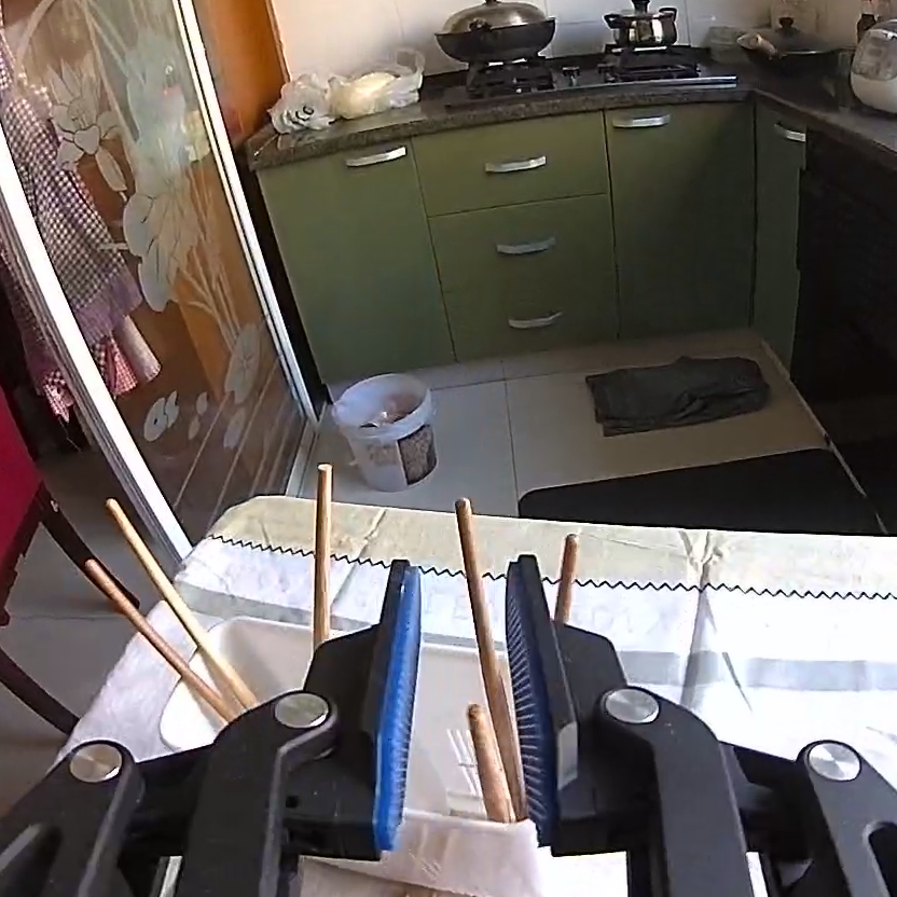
Which way, left or right, should you tell someone standing in front of the camera and facing it to turn so the holder at x=234, y=661 is straight ahead?
[A] right
[B] left
[A]
To get the holder at x=234, y=661 centred in the shot as soon as possible, should the camera turn left or right?
[A] left
[B] right
[A]
